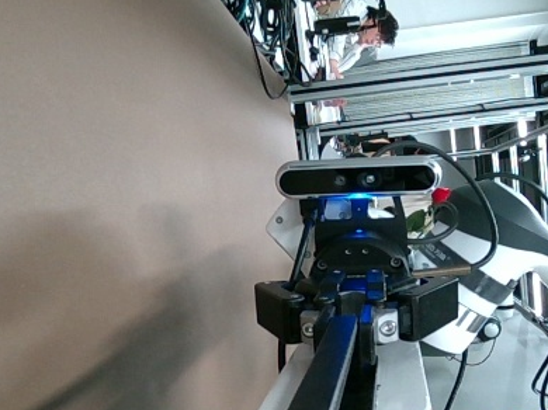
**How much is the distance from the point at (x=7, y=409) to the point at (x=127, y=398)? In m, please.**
0.122 metres.

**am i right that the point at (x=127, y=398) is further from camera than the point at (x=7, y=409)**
Yes.

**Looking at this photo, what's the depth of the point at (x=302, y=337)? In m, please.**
0.293 metres.

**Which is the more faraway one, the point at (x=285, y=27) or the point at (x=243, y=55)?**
The point at (x=285, y=27).

